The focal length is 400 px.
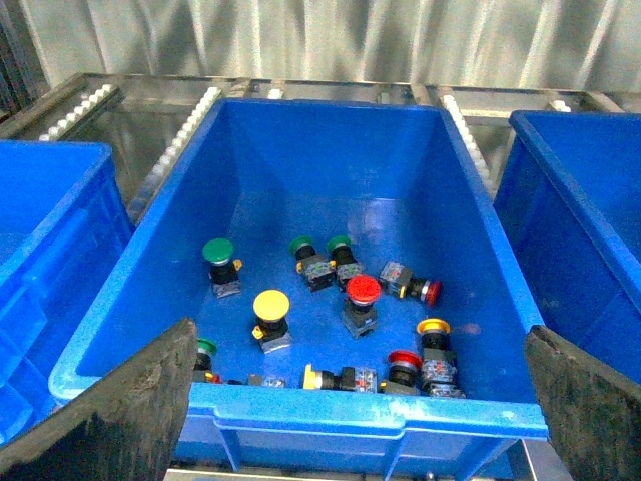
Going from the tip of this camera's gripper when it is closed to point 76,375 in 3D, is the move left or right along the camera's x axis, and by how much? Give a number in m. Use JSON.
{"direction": "left", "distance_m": 0.170}

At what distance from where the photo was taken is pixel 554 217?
1.583ft

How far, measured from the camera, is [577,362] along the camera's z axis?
0.082 m

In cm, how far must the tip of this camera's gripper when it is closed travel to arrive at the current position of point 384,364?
38.4

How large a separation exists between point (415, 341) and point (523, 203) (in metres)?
0.260

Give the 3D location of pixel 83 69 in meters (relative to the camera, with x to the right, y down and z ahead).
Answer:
(-0.616, -0.458, 1.032)

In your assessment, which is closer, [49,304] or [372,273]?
[49,304]

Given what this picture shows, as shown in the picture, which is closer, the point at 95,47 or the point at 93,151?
the point at 93,151

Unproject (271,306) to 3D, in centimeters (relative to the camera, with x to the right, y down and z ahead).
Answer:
(-5.3, 6.7, 44.4)

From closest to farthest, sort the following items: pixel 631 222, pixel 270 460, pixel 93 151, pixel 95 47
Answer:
1. pixel 270 460
2. pixel 93 151
3. pixel 631 222
4. pixel 95 47

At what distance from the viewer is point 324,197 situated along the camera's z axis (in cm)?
72.5

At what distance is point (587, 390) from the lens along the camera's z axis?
79 millimetres

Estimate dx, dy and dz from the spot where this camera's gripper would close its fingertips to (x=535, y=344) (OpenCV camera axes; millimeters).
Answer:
(43, 2, -6)

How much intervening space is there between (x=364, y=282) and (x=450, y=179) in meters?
0.185

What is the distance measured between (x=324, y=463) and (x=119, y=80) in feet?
3.444

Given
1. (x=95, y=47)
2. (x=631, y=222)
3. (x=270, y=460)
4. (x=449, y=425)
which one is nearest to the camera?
(x=449, y=425)

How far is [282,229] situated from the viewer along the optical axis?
655mm

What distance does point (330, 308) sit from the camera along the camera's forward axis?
52.8cm

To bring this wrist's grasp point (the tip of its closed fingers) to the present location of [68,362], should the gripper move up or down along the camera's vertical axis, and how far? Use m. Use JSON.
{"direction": "down", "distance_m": 0.058}

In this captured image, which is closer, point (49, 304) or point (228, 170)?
point (49, 304)

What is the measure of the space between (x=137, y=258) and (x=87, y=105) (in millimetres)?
816

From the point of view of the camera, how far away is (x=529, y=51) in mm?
983

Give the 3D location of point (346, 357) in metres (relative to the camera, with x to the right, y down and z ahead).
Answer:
(0.031, 0.131, 0.469)

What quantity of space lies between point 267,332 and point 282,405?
212mm

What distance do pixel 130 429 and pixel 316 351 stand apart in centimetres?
41.6

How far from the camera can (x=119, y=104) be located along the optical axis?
1.031 meters

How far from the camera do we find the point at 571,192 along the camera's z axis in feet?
1.407
